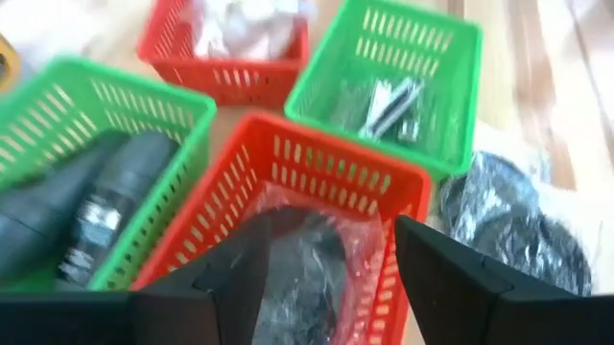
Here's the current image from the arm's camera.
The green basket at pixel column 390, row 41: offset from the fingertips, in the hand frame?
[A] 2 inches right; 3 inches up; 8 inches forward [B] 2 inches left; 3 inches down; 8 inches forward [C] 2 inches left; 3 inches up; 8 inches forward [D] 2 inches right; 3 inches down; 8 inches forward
A
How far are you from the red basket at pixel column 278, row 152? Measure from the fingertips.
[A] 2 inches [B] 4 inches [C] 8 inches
B
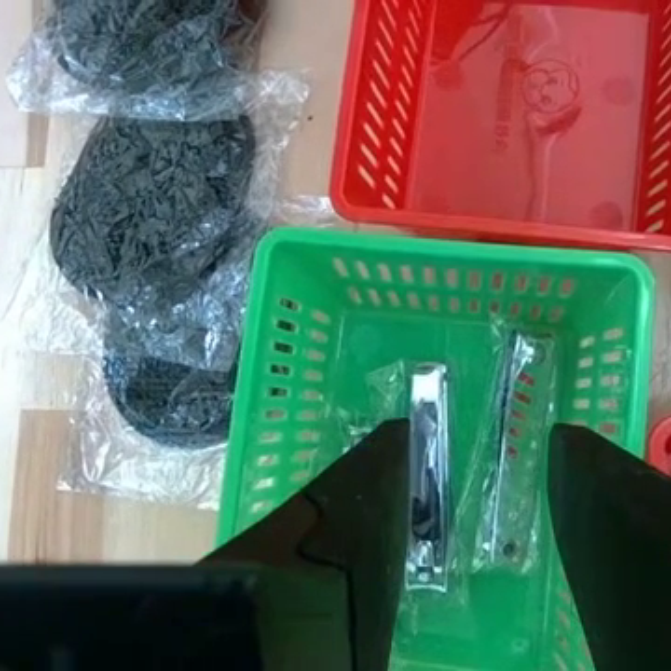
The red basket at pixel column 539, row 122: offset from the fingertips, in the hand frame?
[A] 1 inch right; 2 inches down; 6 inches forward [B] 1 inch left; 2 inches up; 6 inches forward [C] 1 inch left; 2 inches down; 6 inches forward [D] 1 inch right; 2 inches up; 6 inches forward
D
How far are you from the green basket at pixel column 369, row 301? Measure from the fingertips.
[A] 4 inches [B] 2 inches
A
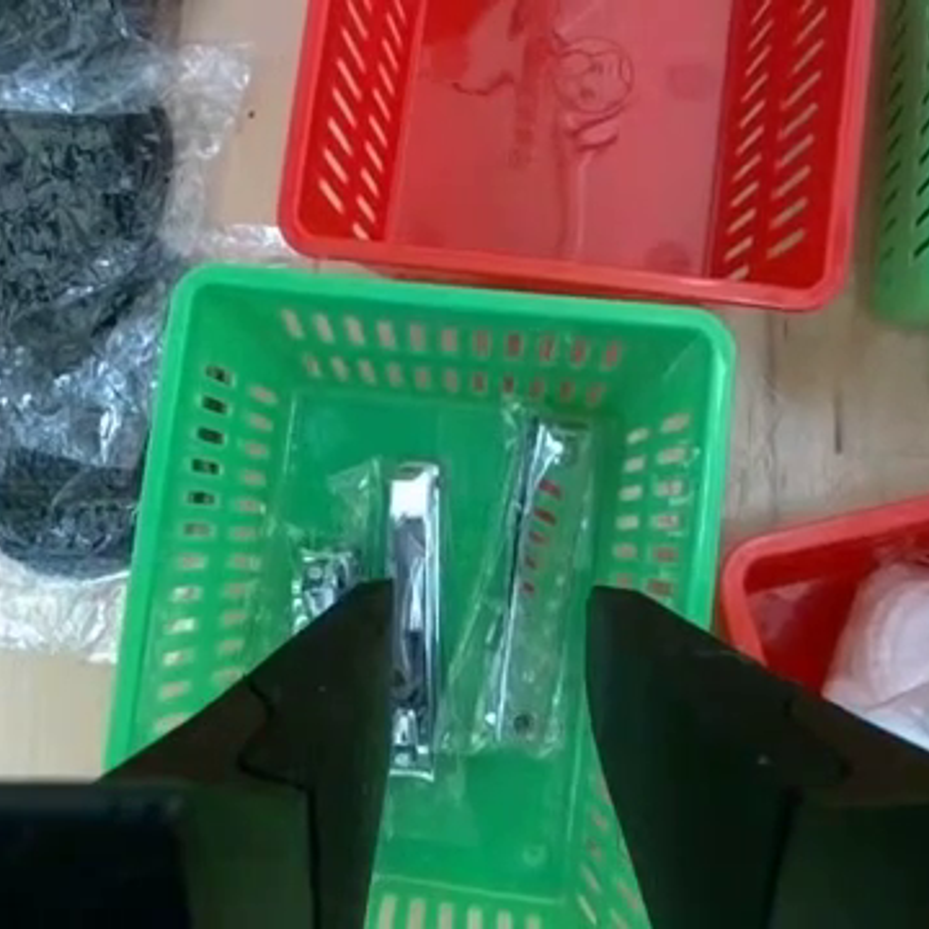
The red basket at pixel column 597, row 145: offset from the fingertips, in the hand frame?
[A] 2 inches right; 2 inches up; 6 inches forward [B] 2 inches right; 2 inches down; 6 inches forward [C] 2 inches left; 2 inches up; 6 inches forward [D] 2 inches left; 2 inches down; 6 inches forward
A
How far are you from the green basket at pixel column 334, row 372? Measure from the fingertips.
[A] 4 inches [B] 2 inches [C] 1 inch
A
